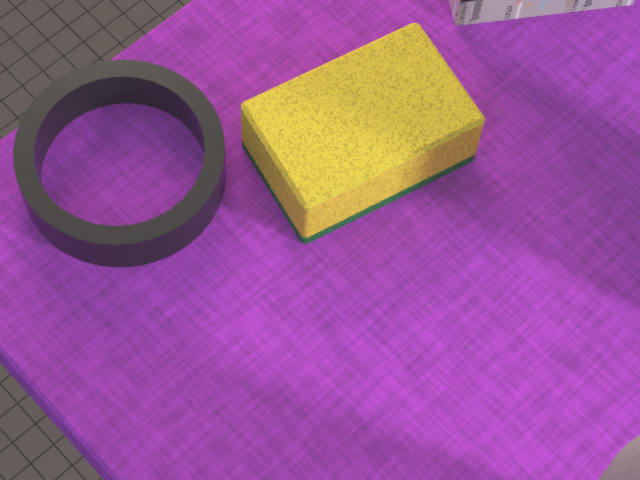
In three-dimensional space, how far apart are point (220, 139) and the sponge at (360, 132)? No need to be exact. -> Roughly 64 mm.
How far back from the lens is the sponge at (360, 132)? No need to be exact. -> Roughly 654 mm.
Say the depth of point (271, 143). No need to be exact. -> Roughly 650 mm.
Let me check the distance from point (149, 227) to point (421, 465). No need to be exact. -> Roughly 156 mm.
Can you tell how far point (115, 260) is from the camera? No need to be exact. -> Roughly 657 mm.
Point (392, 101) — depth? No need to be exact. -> Roughly 661 mm.
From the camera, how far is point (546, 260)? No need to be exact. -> Roughly 673 mm.
